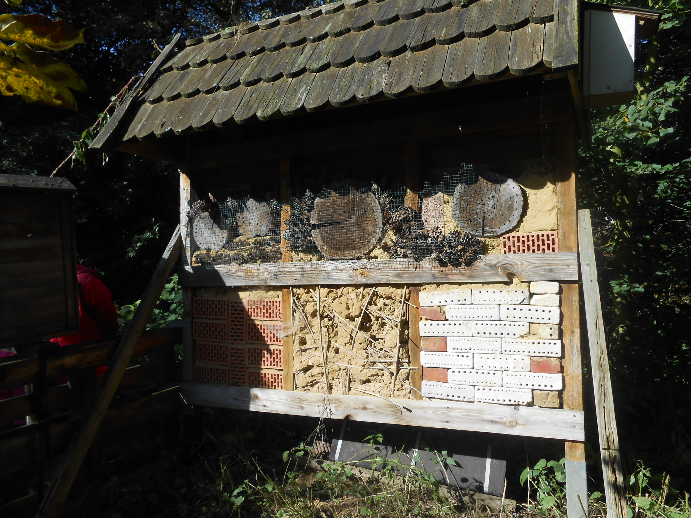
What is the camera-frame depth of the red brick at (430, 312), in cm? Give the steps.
Edges: (419, 313), (445, 313)
Physical size across the line of sight ≈ 18.9 cm
Size in the image = 445 - 419 = 26 px
Focal length ≈ 490 px
Depth = focal length * physical size / size in the image = 490 * 18.9 / 26 = 356.2 cm
